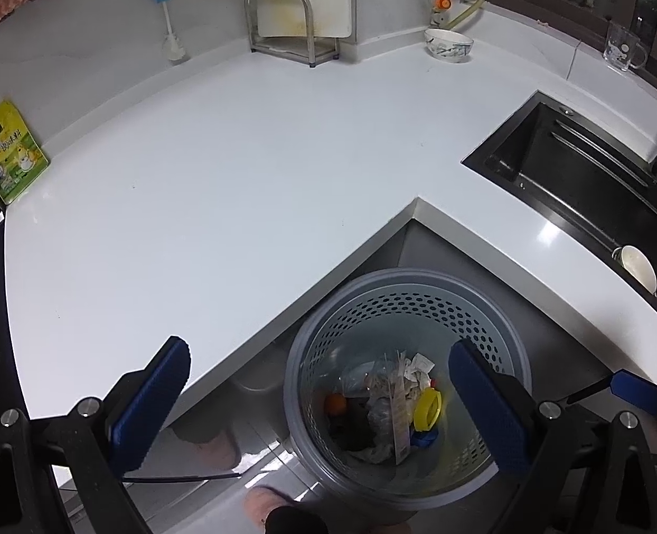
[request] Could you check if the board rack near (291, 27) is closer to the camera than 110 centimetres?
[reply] Yes.
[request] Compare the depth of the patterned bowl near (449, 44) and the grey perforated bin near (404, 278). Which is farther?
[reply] It's the patterned bowl.
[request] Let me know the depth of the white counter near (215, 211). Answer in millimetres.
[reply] 333 millimetres.
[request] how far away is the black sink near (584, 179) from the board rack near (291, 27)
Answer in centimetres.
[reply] They're about 70.1 centimetres apart.
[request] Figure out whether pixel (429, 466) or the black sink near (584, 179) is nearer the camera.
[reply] It looks like pixel (429, 466) is nearer.
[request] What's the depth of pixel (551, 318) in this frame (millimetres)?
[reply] Around 306 millimetres.
